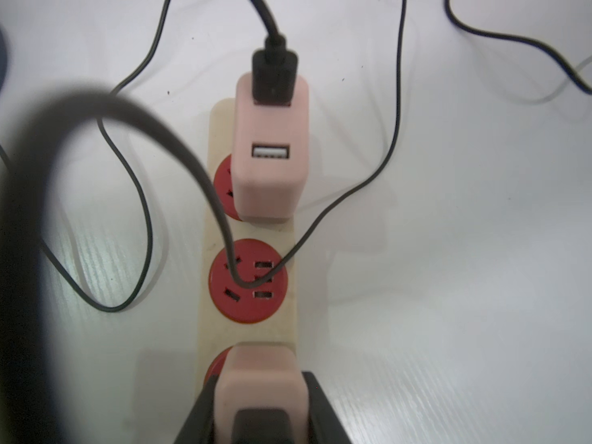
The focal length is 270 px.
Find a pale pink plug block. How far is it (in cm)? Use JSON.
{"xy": [268, 180], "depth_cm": 8.7}
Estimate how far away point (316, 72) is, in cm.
18.5
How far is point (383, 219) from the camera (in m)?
0.160
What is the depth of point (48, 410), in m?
0.137
